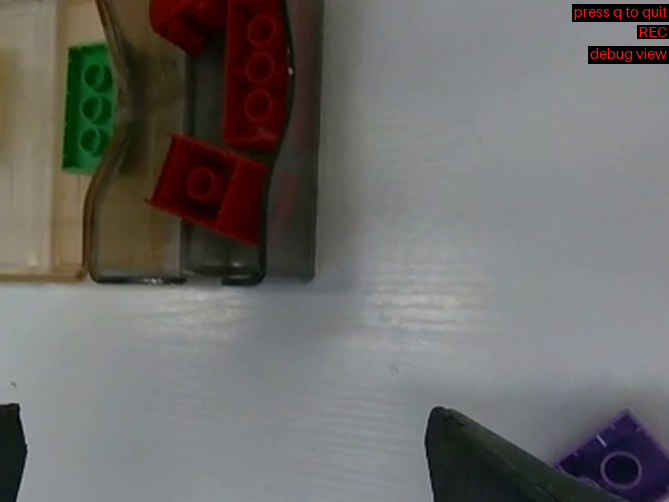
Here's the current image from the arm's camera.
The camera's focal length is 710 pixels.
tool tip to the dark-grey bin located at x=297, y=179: 16.5 cm
